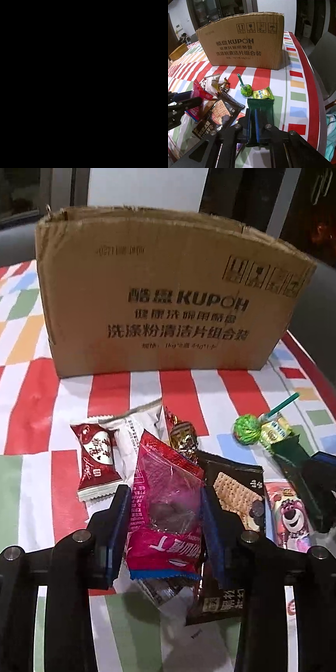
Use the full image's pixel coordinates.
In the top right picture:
**Question:** Please determine how far apart the yellow-green candy @ [263, 93] and the green lollipop @ [246, 90] are.
**Answer:** 33 mm

**Question:** From where this photo was taken, how far away is pixel [262, 104]?
**Answer:** 136 mm

**Question:** What's the depth to the dark green packet @ [263, 107]?
**Answer:** 133 mm

**Question:** What's the depth to pixel [288, 62]?
**Answer:** 232 mm

**Question:** Is it the case that pixel [189, 107] lies farther from the camera than pixel [311, 110]?
**Answer:** no

**Question:** Next: pixel [296, 60] or the black cracker packet @ [220, 115], which is closer to the camera?
**Answer:** the black cracker packet @ [220, 115]

